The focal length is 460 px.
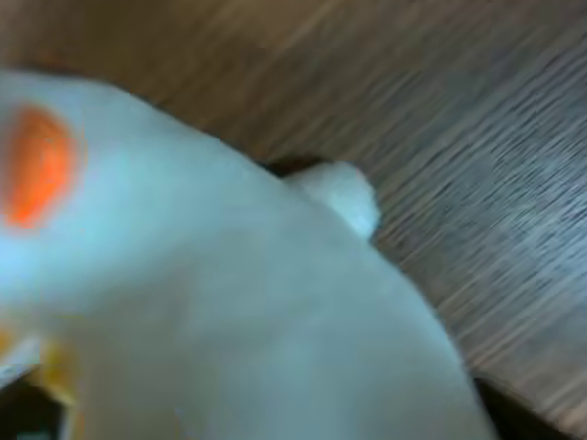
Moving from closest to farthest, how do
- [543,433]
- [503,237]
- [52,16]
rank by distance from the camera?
[543,433]
[52,16]
[503,237]

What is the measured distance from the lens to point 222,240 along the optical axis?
0.084m

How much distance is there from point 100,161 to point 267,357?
48 mm

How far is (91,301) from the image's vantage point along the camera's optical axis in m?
0.079

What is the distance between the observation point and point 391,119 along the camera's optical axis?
11.4 centimetres

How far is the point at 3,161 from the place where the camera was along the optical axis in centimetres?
7.9

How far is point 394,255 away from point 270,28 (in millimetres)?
64

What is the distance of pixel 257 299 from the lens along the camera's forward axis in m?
0.078

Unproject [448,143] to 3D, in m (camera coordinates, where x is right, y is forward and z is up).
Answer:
(0.038, 0.117, 0.019)

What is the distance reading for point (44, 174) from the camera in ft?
0.260

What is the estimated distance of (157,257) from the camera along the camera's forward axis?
0.081 metres

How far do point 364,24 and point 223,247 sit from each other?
0.065 meters

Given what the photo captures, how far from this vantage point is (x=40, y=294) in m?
0.080

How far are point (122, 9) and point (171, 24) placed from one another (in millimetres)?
12

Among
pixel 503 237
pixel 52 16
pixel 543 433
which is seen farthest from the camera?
pixel 503 237

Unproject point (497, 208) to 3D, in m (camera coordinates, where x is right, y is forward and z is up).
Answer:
(0.052, 0.121, 0.003)

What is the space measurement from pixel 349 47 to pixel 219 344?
76mm

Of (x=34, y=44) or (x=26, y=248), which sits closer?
(x=26, y=248)

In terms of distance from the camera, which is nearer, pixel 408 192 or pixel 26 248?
pixel 26 248

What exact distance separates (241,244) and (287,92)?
44mm

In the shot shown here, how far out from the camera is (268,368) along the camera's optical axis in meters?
0.071

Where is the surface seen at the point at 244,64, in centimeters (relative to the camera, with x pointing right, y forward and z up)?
(-1.2, 10.8, 3.7)

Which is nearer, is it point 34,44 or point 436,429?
point 436,429
